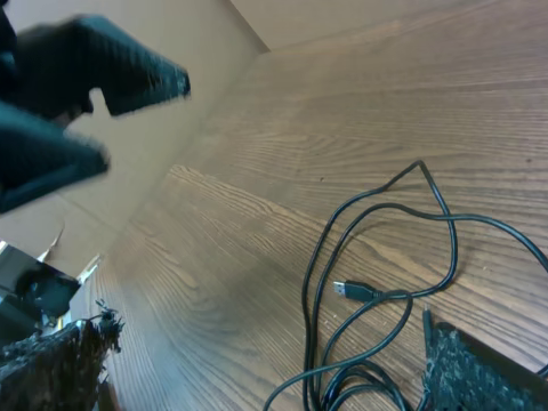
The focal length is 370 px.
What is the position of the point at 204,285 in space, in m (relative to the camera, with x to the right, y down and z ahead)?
(-0.101, 0.117, 0.539)

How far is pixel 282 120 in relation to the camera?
2.235ft

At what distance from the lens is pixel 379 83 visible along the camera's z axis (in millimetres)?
537

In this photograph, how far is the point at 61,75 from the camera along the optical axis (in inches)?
9.11

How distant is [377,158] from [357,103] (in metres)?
0.137

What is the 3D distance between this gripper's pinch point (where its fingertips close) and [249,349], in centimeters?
33.8

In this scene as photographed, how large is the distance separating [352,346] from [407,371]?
5.5cm

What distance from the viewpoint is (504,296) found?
270 mm

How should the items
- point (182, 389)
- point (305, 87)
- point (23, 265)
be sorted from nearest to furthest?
point (182, 389) → point (305, 87) → point (23, 265)

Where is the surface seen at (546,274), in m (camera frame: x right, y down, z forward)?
(0.192, 0.049, 0.261)

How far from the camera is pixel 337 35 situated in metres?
0.739

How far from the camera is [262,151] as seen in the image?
2.177 feet

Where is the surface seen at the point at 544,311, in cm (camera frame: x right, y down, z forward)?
(18.2, 7.1, 24.9)

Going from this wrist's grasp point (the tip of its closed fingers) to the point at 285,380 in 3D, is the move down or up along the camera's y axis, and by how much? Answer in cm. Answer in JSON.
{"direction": "down", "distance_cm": 13.3}

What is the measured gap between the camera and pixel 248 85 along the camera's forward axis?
931mm

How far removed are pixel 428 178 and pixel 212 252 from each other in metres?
0.337

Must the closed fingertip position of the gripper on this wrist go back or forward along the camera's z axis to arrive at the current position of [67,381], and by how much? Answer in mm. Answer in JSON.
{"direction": "back", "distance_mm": 17}

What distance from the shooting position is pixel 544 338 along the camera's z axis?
24.0 centimetres

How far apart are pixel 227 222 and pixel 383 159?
27.2 cm

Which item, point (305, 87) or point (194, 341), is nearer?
point (194, 341)

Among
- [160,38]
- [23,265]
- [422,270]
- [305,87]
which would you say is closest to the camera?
[422,270]

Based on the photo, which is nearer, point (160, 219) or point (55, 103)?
point (55, 103)

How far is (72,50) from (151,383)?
1.397ft

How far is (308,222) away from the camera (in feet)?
1.526

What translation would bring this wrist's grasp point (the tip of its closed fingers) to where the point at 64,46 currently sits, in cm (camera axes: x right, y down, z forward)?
(-12.8, -13.3, 13.1)

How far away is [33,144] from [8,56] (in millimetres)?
71
